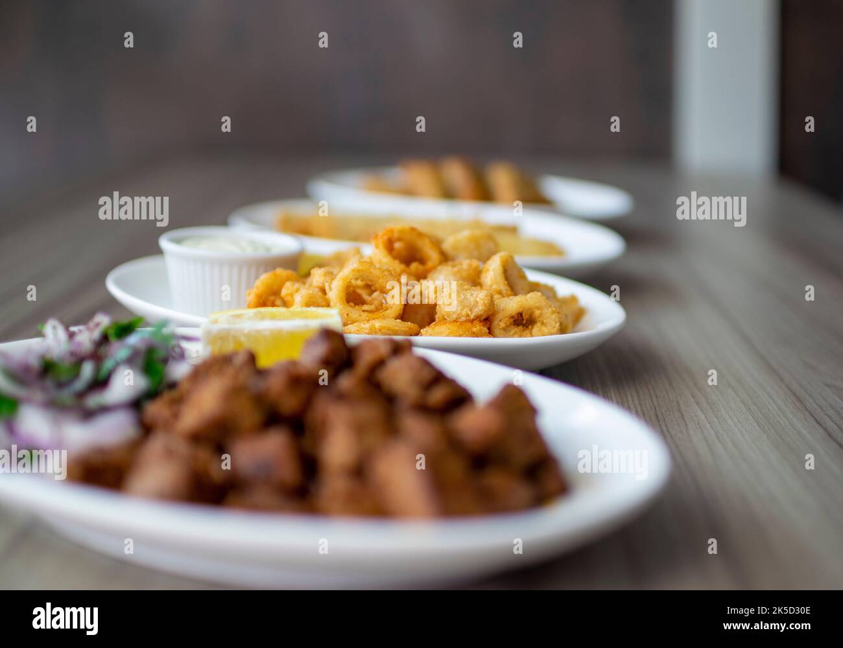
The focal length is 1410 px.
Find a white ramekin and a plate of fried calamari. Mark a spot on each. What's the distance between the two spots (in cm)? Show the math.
White ramekin: pixel (221, 267), depth ≈ 74.1 cm
Plate of fried calamari: pixel (418, 297), depth ≈ 68.4 cm
Difference across the image ≈ 10.5 cm
Depth difference = 74.1 - 68.4 = 5.7 cm
Total distance = √(difference across the image² + depth difference²) = √(10.5² + 5.7²) = 11.9 cm
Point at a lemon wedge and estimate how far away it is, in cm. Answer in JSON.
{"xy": [267, 332], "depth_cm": 59.0}
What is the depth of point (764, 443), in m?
0.595
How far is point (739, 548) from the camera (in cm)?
51.4
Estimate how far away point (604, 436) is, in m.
0.531
